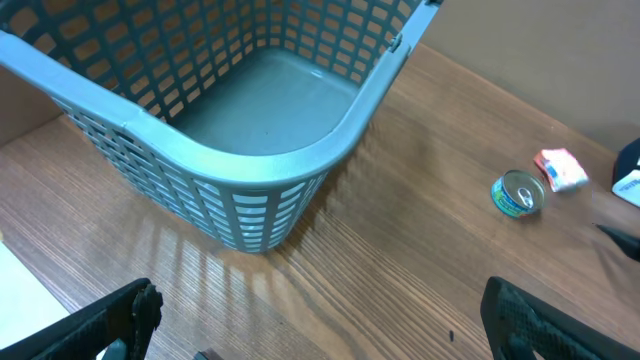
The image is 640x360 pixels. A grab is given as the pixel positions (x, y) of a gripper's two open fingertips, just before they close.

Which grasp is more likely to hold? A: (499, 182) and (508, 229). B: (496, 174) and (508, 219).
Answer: B

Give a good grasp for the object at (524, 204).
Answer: [[493, 177], [535, 218]]

